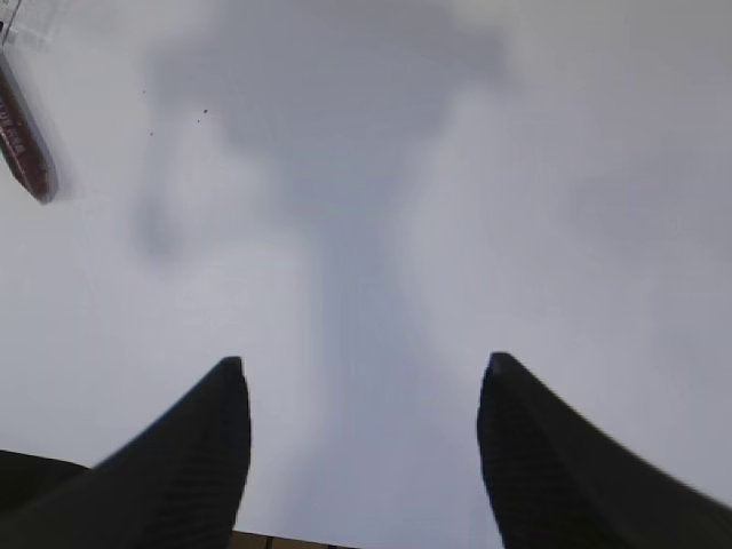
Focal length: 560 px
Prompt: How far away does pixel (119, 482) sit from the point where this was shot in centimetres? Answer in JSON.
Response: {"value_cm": 7.4}

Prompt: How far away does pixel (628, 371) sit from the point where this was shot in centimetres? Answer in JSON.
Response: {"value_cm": 33.5}

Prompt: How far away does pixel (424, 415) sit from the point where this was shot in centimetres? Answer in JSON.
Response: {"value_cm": 31.8}

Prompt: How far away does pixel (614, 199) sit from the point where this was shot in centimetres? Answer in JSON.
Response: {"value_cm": 31.0}

